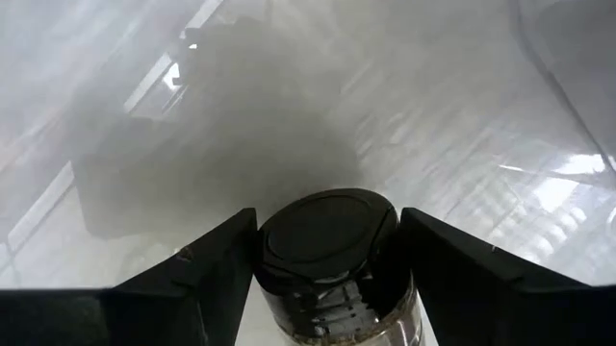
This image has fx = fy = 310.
### Give an estimate of the distance between the point at (474, 116) and the black lid at (327, 235). In centimetres, please. A rough figure will do. Use a full sentence.
In the real scene, the point at (474, 116) and the black lid at (327, 235) are separated by 8 cm, point to point.

### Depth of the black lid at (327, 235) from the viewer? In centimetres, please. A rough figure will do. Use a full sentence.
The black lid at (327, 235) has a depth from the camera of 9 cm.

### depth from camera for the point at (416, 320)
In centimetres, please. A rough figure will do. Use a full sentence.
Seen from the camera, the point at (416, 320) lies at a depth of 10 cm.

### What's the distance from my viewpoint to the point at (526, 273)? In centimetres, please. A rough figure will do. Use a full sentence.
From the look of it, the point at (526, 273) is 6 cm from the camera.

### Compute the norm of the vector from the point at (526, 273) to the point at (416, 320). In centimetres, please. A rough figure will do. Use a full sentence.
The distance from the point at (526, 273) to the point at (416, 320) is 5 cm.

### Tell me if the point at (329, 329) is nearer to the camera than 4.8 cm. True or false?
false

### Which is the far one, the point at (108, 142) or the point at (474, 116)? Use a full sentence.
Given the point at (108, 142) and the point at (474, 116), the farther one from the lens is the point at (474, 116).

### Pick the nearer of the point at (200, 255) and the point at (494, 239). Use a full sentence.
Of the point at (200, 255) and the point at (494, 239), the shallower in depth is the point at (200, 255).

